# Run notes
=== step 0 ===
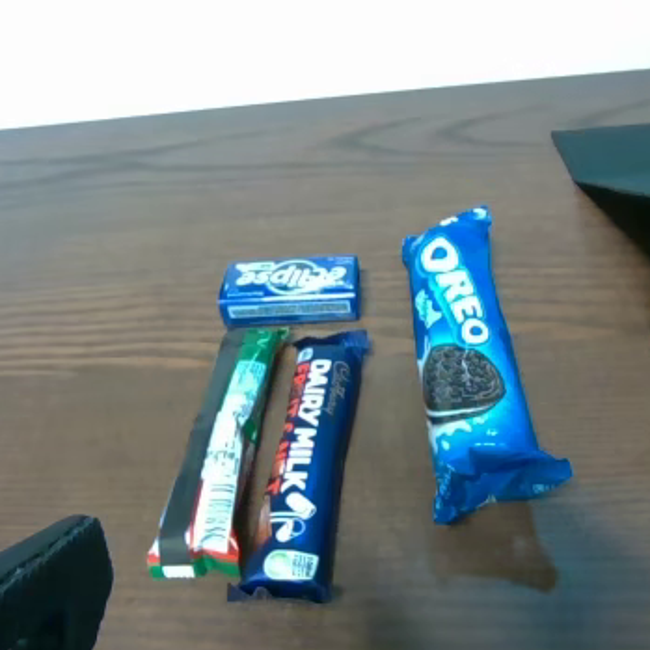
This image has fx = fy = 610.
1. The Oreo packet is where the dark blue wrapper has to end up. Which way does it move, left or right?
right
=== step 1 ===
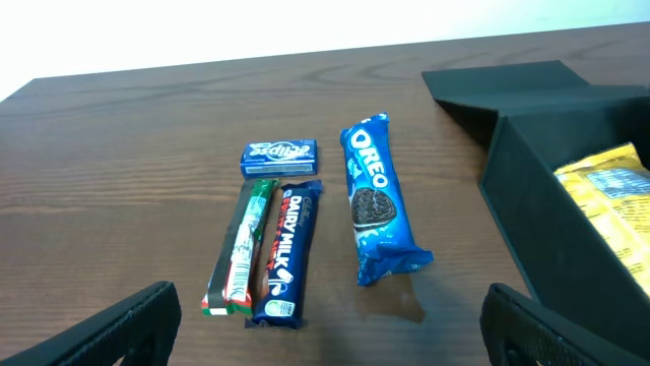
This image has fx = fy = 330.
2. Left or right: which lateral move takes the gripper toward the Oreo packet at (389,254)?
right
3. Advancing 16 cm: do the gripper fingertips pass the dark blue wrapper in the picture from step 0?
yes
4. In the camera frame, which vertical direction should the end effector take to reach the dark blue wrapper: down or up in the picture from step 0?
down
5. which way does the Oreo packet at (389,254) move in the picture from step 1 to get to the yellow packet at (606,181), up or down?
up
